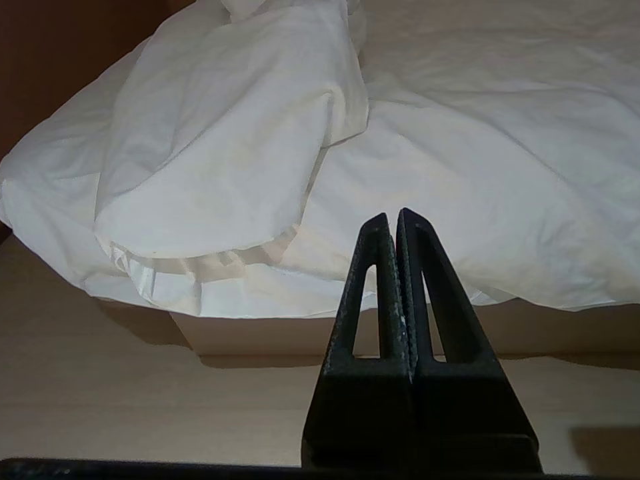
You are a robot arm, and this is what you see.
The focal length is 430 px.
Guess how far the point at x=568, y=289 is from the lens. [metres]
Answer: 0.572
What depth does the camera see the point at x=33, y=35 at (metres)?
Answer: 1.763
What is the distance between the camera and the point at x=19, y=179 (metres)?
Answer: 0.746
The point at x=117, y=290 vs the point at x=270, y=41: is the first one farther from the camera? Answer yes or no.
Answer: Yes.
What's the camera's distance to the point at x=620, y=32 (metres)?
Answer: 0.685
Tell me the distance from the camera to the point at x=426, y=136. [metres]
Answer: 0.561
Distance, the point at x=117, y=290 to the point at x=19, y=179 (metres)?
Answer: 0.239
